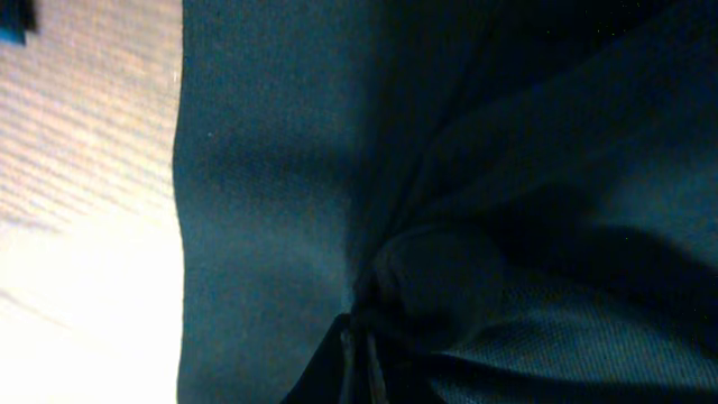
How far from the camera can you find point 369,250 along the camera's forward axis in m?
0.10

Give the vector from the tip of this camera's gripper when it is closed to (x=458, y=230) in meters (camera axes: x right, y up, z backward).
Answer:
(0.026, 0.026, -0.002)

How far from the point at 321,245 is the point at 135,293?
0.10 m

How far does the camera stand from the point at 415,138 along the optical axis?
0.299 feet

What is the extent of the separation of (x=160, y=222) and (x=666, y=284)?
15.4 centimetres

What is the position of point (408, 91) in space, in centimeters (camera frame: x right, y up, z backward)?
(1.1, 2.6, -8.6)

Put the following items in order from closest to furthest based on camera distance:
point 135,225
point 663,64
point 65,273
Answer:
point 663,64 < point 135,225 < point 65,273

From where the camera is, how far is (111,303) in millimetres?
159

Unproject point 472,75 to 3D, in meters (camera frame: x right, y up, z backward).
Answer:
(0.025, 0.028, -0.082)

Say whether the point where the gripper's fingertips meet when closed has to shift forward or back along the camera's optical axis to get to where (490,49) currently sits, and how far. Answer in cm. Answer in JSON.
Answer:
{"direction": "back", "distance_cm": 1.7}

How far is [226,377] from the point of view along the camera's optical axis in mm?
154

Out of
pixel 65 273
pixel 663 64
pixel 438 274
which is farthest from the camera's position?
pixel 65 273

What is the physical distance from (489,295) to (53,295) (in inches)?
7.65

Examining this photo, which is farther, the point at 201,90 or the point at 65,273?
the point at 65,273

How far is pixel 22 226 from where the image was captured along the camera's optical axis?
0.15 meters

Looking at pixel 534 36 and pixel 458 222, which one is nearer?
pixel 534 36

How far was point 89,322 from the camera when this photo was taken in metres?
0.17

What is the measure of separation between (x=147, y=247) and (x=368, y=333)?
0.325 feet

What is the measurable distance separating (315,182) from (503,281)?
58 mm

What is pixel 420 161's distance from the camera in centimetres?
9.3

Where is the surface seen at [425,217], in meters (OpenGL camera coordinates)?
(0.017, -0.004, -0.098)

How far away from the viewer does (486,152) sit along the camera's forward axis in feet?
0.29

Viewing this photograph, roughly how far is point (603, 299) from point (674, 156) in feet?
0.13

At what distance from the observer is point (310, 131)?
97 millimetres

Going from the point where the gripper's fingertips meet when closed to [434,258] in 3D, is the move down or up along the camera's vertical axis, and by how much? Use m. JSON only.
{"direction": "up", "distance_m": 0.019}

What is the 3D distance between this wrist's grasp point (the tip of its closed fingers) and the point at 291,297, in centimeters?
3.8

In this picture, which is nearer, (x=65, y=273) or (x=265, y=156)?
(x=265, y=156)
